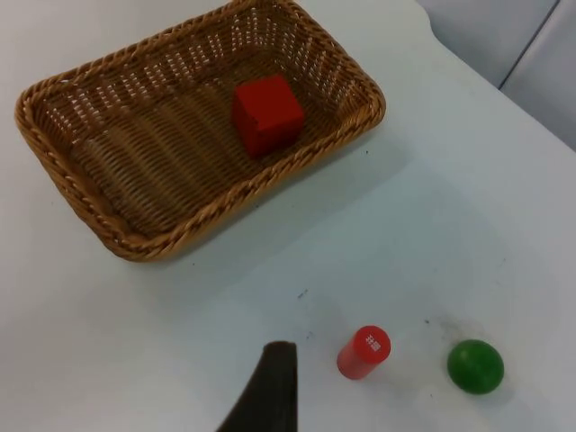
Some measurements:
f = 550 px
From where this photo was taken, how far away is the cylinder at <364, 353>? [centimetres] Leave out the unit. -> 40.0
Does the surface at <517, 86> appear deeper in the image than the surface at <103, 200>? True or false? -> True.
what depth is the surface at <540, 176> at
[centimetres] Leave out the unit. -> 58.3
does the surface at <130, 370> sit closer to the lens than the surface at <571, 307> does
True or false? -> True.
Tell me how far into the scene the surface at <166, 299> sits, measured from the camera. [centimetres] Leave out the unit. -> 45.8
